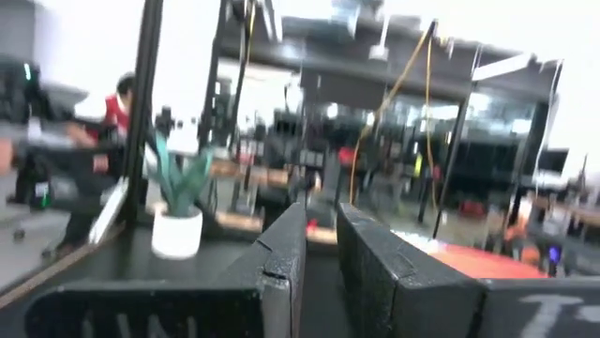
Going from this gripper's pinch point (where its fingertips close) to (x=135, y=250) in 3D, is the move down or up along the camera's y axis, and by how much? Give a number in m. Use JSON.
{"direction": "down", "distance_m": 0.148}

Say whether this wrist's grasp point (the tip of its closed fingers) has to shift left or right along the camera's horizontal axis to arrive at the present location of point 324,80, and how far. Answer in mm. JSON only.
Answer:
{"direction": "right", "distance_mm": 341}

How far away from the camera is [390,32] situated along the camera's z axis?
14.486ft

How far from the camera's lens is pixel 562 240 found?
2969mm

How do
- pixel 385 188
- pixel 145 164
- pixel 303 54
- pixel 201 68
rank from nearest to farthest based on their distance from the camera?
pixel 145 164 < pixel 201 68 < pixel 303 54 < pixel 385 188

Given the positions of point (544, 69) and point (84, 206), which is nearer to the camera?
point (84, 206)

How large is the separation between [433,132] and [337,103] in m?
1.58

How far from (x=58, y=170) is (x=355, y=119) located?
13.869ft

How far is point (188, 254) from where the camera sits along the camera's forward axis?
2.109 ft

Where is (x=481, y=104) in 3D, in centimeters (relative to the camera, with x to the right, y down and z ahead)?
(277.8, -99.5, 466.1)

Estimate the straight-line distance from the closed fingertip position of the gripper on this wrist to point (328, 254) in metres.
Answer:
0.70

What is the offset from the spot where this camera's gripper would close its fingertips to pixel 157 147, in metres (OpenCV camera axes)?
(-0.328, -0.066, 0.558)

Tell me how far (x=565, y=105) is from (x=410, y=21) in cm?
246.3

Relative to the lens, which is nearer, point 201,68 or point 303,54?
point 201,68

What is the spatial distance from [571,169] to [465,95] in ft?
5.54

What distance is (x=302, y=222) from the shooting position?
0.09 metres

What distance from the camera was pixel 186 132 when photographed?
7.207 feet

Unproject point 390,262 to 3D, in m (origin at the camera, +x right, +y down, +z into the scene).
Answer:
(0.019, 0.020, 0.065)

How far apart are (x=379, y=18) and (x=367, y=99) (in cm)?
116.7

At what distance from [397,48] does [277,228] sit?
4.93 metres

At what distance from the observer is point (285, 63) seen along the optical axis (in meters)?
4.47

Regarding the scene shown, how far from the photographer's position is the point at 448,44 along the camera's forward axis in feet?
14.73

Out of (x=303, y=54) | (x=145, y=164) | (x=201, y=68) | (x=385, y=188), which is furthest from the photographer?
(x=385, y=188)

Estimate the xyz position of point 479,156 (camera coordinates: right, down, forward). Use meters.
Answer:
(2.810, -0.204, 4.769)

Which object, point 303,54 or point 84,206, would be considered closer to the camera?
point 84,206

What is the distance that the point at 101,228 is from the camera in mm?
664

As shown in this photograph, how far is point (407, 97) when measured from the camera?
15.248 ft
